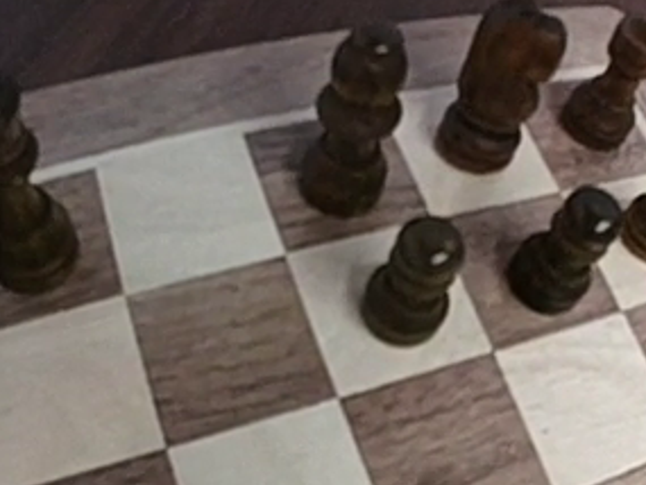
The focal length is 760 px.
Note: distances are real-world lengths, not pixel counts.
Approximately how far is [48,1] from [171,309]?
0.121m

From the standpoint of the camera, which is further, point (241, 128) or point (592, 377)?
point (241, 128)

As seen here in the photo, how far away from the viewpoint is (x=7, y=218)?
0.387 ft

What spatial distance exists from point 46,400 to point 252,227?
0.164 feet

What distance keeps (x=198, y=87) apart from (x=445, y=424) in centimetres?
8.8

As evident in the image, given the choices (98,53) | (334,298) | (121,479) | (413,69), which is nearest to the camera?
(121,479)

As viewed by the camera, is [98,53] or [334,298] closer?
[334,298]

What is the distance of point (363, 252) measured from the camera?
5.71 inches

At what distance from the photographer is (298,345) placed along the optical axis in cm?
13.4

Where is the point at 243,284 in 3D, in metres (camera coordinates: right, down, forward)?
(-0.014, 0.008, 0.139)

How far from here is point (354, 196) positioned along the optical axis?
144 mm

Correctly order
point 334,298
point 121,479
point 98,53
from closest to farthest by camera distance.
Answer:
point 121,479
point 334,298
point 98,53

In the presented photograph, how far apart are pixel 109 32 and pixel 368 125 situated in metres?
0.105

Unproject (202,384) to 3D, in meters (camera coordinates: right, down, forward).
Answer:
(-0.021, 0.024, 0.128)

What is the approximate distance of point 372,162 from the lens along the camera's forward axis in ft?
0.461

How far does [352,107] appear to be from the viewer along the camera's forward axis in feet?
0.414

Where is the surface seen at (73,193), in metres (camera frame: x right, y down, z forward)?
(-0.049, -0.010, 0.145)

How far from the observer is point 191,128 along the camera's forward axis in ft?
0.512

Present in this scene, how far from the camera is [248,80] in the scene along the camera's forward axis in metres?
0.164

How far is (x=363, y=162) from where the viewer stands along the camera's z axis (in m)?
0.139

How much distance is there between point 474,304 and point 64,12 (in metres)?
0.142

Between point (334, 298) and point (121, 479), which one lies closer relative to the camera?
point (121, 479)

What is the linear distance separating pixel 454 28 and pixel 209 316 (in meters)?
0.096
